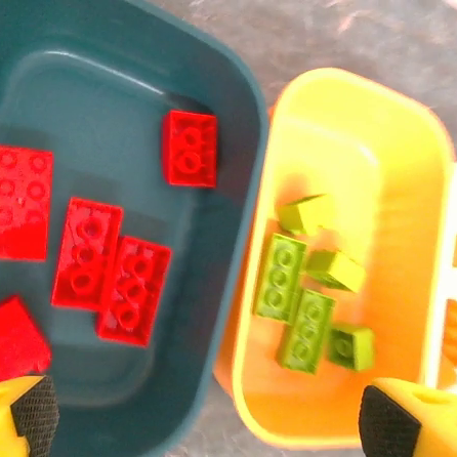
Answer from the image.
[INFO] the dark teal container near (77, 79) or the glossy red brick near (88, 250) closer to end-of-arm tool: the glossy red brick
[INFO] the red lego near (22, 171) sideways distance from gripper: 10.6 centimetres to the left
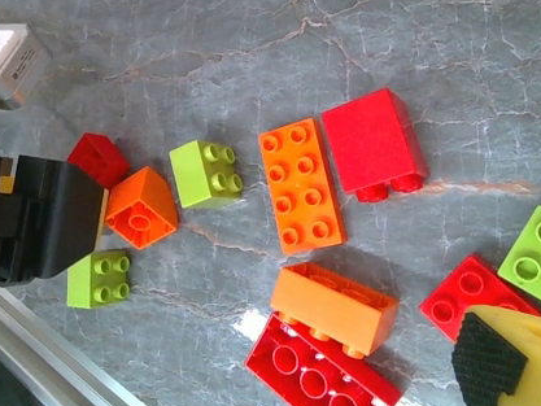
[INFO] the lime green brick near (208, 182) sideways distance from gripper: 0.5 centimetres to the left
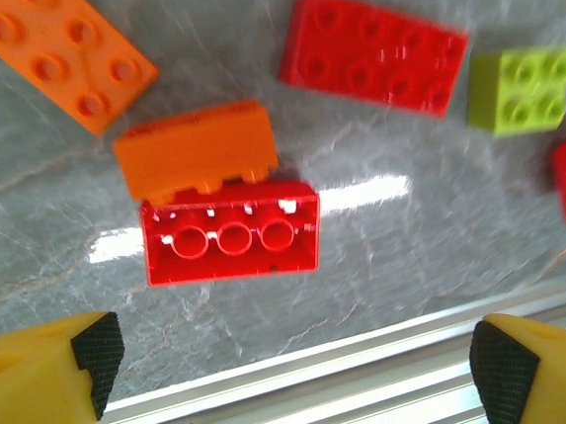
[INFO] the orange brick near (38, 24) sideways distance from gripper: 8.0 centimetres to the left
